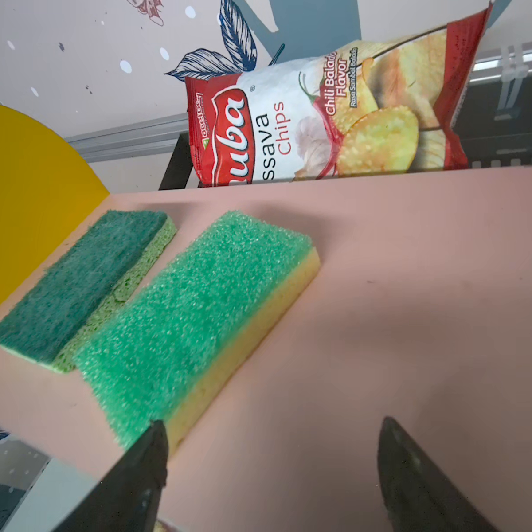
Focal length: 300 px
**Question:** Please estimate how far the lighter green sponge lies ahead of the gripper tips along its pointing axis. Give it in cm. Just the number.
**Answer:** 6.0

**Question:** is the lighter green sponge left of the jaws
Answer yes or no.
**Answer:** Yes

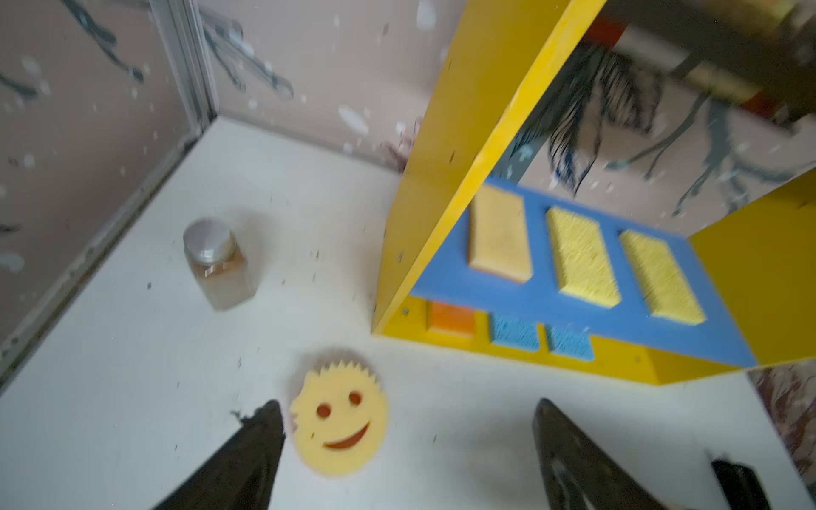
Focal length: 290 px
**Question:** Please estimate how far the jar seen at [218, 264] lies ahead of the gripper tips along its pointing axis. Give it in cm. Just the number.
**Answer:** 19.6

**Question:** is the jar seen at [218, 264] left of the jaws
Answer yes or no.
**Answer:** Yes

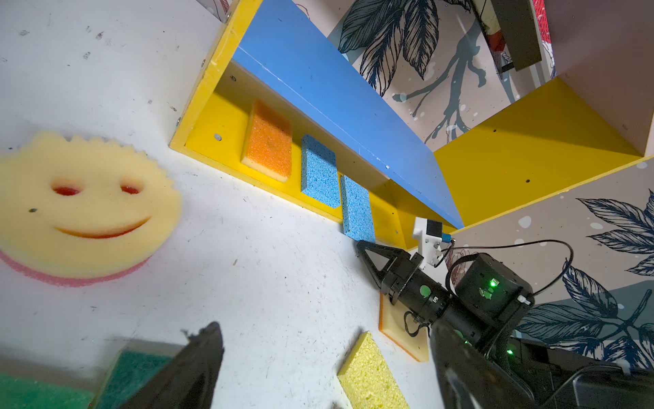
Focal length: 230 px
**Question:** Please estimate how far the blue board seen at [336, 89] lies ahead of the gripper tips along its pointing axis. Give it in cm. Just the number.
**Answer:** 26.5

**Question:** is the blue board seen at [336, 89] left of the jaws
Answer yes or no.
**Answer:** No

